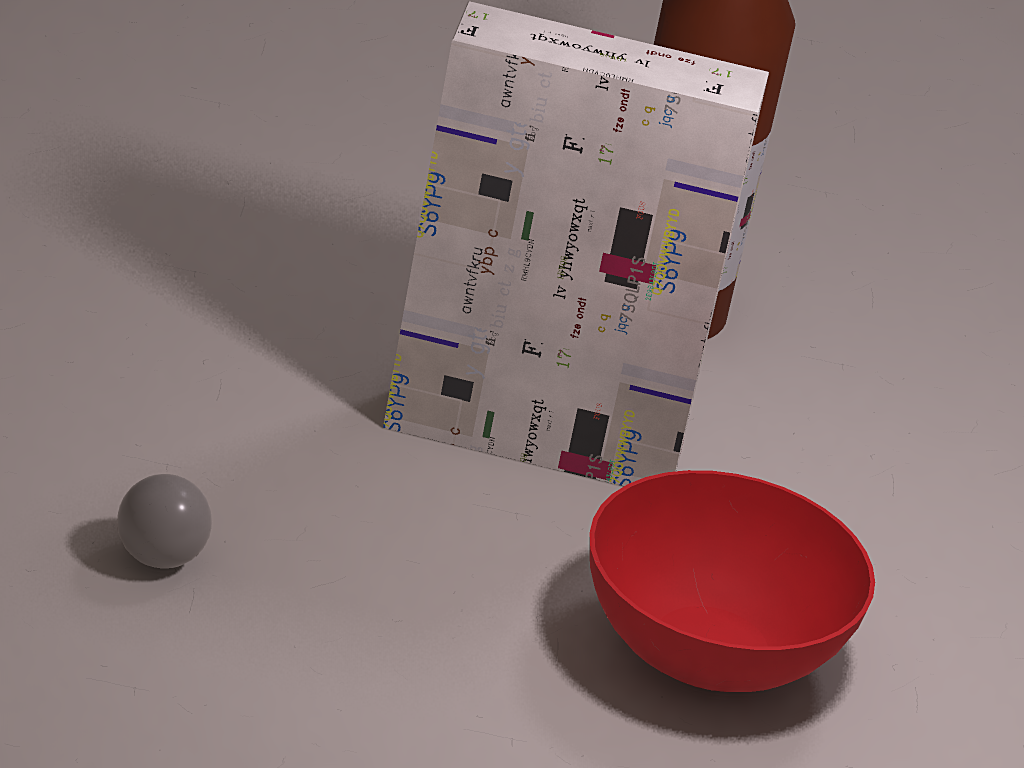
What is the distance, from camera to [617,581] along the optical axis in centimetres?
243.0

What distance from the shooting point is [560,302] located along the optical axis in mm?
2486

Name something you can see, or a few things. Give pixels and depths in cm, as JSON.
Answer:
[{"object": "bowl", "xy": [727, 578], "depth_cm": 246.9}]

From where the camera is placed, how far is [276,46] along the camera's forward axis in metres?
2.94

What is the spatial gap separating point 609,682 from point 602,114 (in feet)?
1.12

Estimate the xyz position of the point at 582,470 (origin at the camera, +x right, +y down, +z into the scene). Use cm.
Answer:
(4.5, 5.5, 255.2)

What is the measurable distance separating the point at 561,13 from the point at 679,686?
2.626 feet

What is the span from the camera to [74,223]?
2699mm

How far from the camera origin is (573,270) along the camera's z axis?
247.2cm

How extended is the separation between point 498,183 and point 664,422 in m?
0.19

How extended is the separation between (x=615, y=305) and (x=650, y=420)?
0.282 feet

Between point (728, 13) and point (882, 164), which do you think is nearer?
point (728, 13)

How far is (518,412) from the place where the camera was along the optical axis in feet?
8.32

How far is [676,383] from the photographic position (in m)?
2.50

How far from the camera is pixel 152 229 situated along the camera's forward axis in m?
2.71

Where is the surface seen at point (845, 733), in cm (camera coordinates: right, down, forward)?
(19.9, 20.8, 238.4)

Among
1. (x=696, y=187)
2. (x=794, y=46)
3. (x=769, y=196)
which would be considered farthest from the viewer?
(x=794, y=46)

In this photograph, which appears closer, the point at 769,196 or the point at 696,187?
the point at 696,187
